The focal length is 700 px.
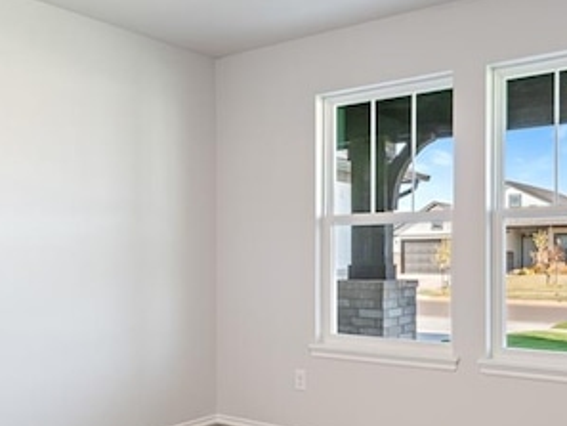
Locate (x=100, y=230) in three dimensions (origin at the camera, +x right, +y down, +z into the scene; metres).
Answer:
(-1.02, 0.10, 3.99)

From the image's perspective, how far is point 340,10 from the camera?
380 centimetres

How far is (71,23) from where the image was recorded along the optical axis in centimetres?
390

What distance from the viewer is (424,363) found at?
366 centimetres

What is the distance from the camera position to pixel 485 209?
3.52m

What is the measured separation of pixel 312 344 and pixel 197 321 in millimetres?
816

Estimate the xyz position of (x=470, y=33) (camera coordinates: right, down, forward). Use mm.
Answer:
(959, -913, 3587)

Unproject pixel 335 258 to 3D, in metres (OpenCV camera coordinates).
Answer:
(0.31, 0.28, 4.21)

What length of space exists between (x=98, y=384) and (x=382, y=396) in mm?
1587

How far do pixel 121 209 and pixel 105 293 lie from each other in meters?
0.49

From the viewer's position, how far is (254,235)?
4.47 m

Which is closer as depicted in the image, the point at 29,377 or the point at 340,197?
the point at 29,377

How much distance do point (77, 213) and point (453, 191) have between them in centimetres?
202

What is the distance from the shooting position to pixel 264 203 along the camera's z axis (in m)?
4.43

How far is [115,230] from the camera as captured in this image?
4074 mm

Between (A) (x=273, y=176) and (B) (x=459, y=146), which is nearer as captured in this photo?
(B) (x=459, y=146)

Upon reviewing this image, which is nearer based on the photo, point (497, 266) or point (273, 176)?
point (497, 266)

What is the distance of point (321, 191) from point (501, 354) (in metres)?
1.43

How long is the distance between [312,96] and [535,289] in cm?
173

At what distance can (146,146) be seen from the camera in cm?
427

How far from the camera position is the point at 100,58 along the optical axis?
4035mm
